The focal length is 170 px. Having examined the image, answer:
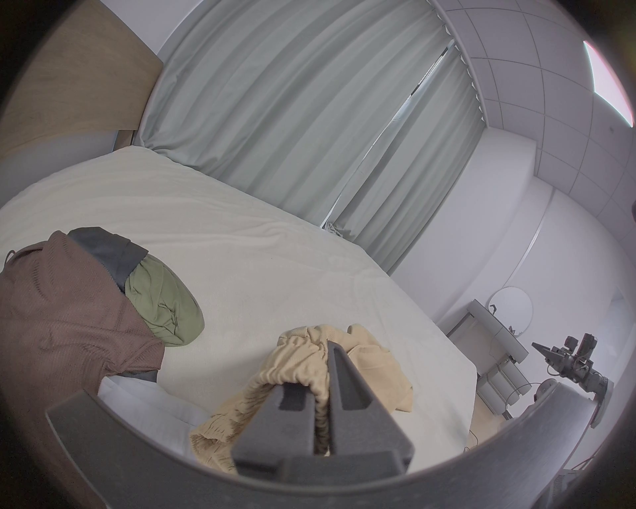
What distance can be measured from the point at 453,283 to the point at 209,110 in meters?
2.69

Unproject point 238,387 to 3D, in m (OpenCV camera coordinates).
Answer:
(-0.104, 0.173, 0.177)

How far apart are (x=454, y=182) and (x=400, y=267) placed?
135.3cm

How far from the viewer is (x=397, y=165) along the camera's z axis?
4.260 feet

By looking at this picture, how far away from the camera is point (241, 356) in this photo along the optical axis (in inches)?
8.79

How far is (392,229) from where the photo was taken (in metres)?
1.74

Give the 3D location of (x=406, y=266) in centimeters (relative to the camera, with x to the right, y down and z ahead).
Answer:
(115.5, 15.2, 209.1)

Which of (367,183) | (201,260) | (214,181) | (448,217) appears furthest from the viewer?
(448,217)

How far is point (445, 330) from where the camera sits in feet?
5.94

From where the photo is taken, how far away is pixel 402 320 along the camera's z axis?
2.279ft

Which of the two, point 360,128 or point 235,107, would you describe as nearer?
point 235,107

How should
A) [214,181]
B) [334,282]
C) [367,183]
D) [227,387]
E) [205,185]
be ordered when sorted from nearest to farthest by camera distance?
[227,387], [334,282], [205,185], [214,181], [367,183]

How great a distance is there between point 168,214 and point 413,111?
1780 millimetres

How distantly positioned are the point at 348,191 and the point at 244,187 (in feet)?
2.60

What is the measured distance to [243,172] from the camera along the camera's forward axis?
0.96 metres

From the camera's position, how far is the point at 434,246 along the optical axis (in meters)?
1.88

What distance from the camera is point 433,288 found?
6.025ft

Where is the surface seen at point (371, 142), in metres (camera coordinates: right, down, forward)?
(0.408, -0.858, 1.138)

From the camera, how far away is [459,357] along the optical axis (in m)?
0.70

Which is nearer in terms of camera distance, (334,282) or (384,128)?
(334,282)

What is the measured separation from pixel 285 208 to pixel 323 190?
31.8 centimetres

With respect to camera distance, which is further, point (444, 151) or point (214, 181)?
point (444, 151)

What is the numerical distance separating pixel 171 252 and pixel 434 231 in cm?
241.8
